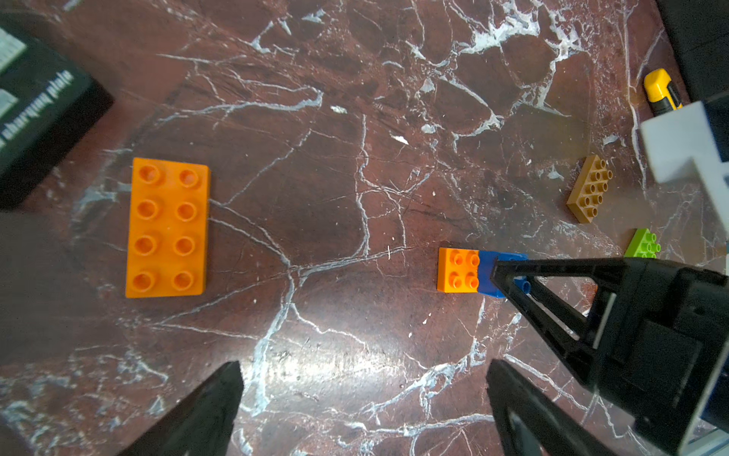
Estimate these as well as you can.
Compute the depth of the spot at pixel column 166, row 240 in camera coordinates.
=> 12.8 centimeters
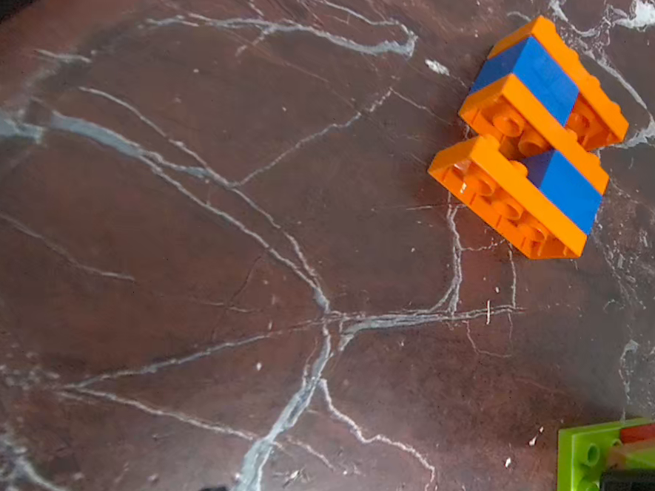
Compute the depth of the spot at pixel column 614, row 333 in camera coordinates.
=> 22.7 centimeters
